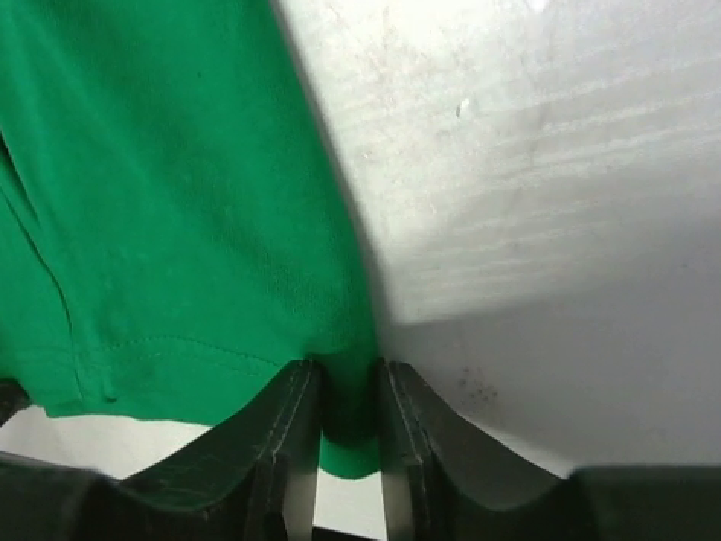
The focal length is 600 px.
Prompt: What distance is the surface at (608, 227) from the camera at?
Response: 103 millimetres

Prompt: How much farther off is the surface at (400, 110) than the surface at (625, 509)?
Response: 83 millimetres

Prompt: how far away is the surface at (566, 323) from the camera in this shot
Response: 115 millimetres

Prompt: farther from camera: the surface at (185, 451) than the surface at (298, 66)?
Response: no

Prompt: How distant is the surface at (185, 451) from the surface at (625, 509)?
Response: 68 millimetres

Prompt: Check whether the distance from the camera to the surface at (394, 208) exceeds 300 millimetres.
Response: no

